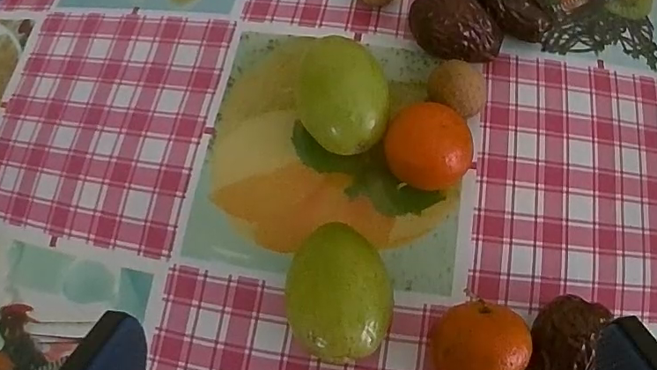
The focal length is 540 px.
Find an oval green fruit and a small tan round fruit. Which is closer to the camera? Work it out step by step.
Oval green fruit: pixel (340, 293), depth ≈ 17.9 cm
Small tan round fruit: pixel (456, 89), depth ≈ 22.6 cm
Depths: 17.9 < 22.6
Closer: oval green fruit
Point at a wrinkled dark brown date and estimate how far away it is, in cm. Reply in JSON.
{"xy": [564, 366], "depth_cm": 17.6}
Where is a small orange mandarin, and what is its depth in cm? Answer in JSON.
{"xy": [481, 346], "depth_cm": 17.4}
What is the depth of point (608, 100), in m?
0.247
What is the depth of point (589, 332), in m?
0.178
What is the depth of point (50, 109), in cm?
24.7
